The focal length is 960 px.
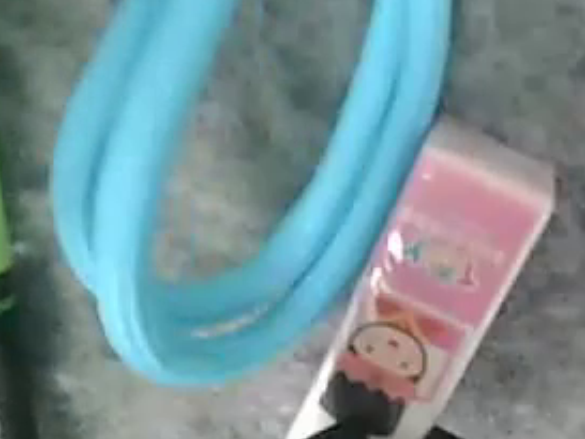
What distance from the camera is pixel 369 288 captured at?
121mm

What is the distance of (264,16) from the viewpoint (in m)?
0.115

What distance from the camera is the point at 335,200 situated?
0.386 ft

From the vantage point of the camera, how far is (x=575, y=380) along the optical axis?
0.122 metres

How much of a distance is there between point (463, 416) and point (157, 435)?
4.3 cm

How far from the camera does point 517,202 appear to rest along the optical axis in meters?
0.111

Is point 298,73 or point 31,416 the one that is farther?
point 31,416

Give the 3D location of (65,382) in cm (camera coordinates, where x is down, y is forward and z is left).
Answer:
(2.2, 13.6, 3.0)

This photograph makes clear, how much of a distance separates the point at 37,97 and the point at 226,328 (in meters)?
0.035

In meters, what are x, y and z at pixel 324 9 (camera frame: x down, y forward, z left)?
(-0.024, 0.113, -0.004)

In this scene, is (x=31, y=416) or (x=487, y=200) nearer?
(x=487, y=200)

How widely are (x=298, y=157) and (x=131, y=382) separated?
1.57 inches

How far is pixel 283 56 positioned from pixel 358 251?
2.5cm

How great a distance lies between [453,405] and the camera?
0.127 meters

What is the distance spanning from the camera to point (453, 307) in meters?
0.118

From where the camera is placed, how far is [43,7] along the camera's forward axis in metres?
0.119

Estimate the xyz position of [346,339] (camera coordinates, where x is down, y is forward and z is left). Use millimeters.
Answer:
(15, 124, -7)

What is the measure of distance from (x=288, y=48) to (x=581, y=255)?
0.142 feet

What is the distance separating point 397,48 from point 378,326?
0.114 feet

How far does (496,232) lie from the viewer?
113 millimetres
